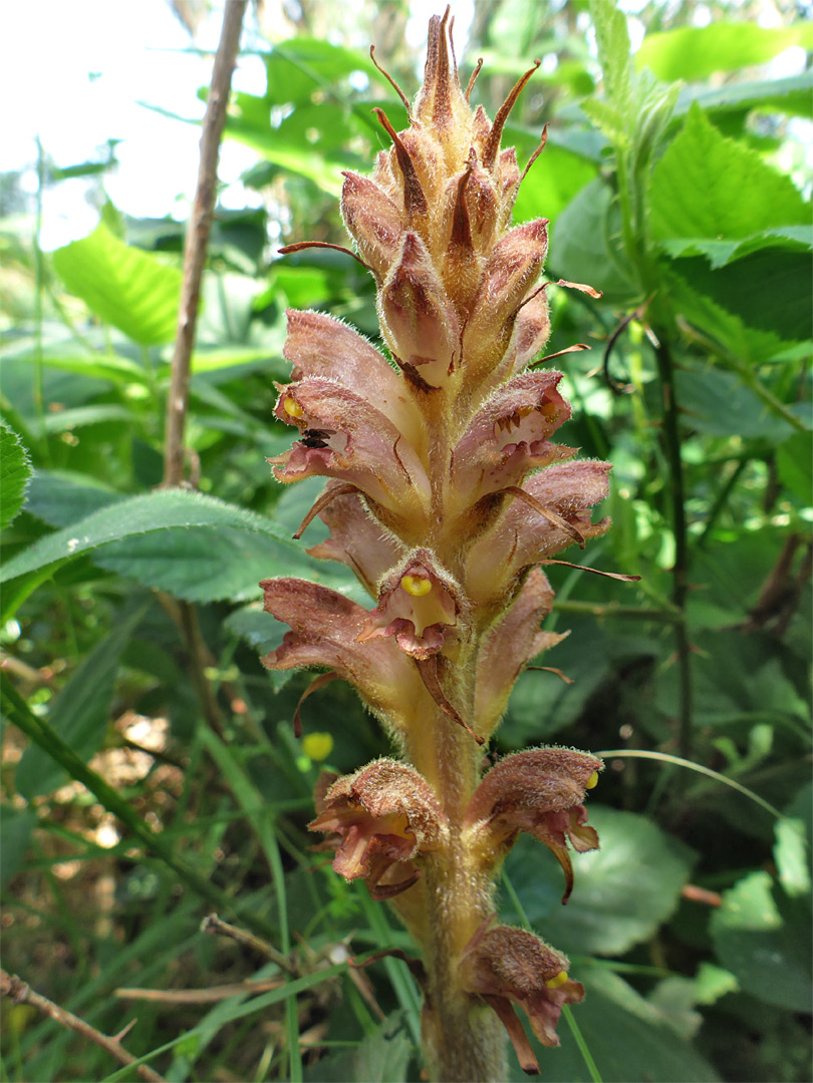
The z-distance from the camera to the large green leaf blade seen at (78, 713) is 0.173 m.
The z-distance from the camera to the serrated green leaf seen at (601, 884) is 0.175 m.
The physical width of the serrated green leaf seen at (601, 884) comes out to 0.035 m.
